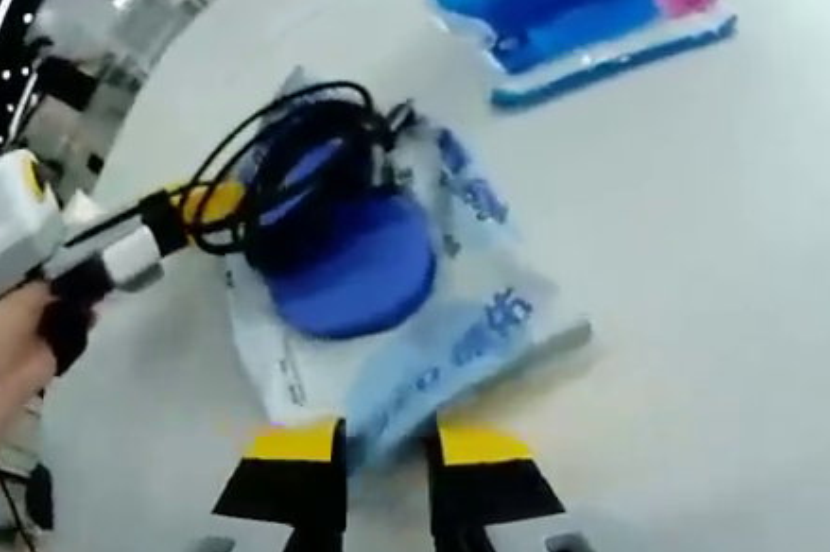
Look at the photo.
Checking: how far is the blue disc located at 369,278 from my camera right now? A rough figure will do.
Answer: 148 mm
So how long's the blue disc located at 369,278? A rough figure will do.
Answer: 67 mm
